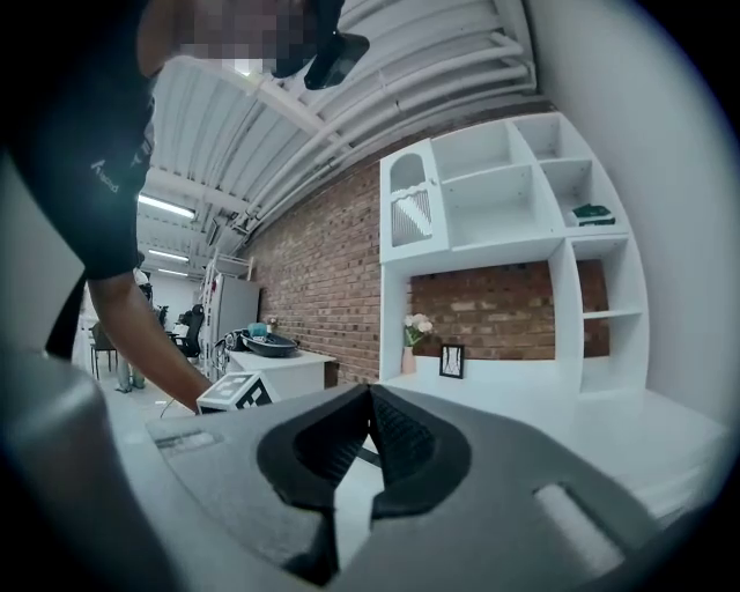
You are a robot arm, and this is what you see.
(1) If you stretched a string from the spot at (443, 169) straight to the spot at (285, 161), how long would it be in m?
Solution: 2.23
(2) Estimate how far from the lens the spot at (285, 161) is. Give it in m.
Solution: 1.96
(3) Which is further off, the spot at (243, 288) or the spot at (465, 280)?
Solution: spot at (243, 288)
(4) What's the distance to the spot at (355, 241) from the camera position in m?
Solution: 1.42
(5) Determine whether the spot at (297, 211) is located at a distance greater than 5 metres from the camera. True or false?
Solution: false
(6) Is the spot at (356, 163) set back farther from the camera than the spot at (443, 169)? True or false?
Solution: true
